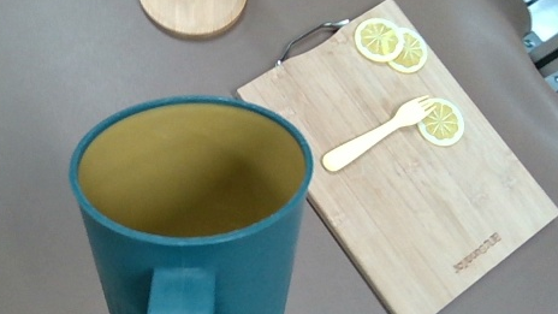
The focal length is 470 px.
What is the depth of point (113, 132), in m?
0.17
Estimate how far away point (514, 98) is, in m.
0.57
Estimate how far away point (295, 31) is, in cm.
57.7
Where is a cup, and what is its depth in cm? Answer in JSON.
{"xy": [190, 185], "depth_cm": 20.2}
